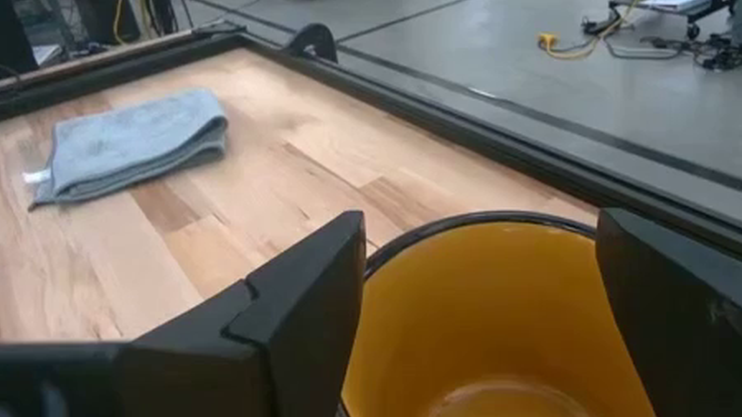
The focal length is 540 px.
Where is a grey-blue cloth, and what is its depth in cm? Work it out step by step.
Pixel: (122, 147)
Edge pixels: (46, 167), (227, 123)
Apparent size = sqrt((227 - 46)^2 + (167 - 123)^2) = 186 px
Real size: about 15.9 cm
Distance = focal length * real size / apparent size = 540 * 15.9 / 186 = 46.2 cm
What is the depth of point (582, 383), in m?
0.220
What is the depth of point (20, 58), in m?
0.919
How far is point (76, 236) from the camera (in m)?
0.391
